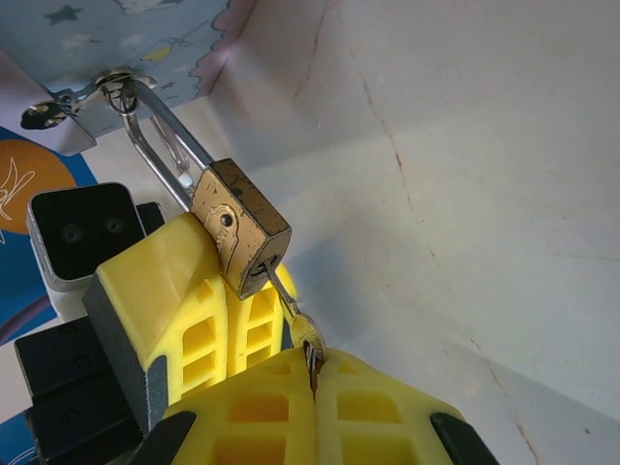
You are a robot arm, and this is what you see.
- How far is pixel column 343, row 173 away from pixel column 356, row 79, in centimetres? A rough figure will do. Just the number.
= 3
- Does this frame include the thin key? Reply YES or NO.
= YES
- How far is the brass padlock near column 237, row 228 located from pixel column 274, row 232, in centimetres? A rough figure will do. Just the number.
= 1
